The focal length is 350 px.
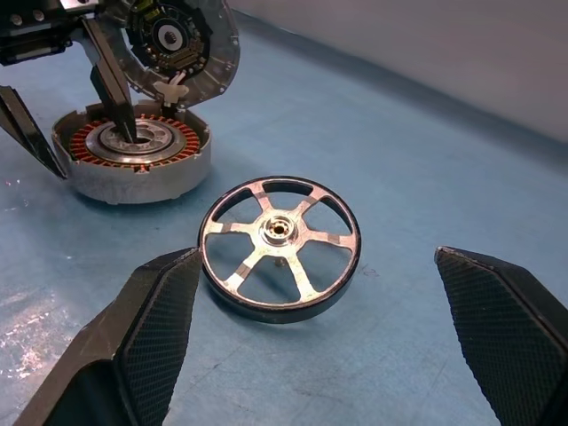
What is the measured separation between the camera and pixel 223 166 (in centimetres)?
27.2

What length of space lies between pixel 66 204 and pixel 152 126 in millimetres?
75

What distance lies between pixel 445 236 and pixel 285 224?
132 millimetres

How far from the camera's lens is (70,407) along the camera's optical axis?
56mm

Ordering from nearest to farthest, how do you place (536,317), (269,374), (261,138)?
(536,317)
(269,374)
(261,138)

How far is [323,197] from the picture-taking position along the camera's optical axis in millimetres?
204

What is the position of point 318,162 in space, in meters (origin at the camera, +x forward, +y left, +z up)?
(0.300, -0.033, 0.045)

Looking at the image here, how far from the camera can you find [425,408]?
0.509 ft

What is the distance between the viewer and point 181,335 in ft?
0.28

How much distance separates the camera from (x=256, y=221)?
190mm

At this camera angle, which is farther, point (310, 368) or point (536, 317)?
point (310, 368)

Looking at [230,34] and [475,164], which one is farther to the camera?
[475,164]

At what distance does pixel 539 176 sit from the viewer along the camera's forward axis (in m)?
0.34

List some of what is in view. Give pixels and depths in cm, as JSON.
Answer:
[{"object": "toothed lid", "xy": [182, 45], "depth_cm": 23.2}, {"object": "spoked rotor", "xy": [280, 245], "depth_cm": 17.9}]

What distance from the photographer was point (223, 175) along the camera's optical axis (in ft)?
0.86

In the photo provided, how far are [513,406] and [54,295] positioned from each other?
0.610 feet

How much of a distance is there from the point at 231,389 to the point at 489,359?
0.347 ft

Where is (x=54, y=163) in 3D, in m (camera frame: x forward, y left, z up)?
(0.209, 0.135, 0.031)
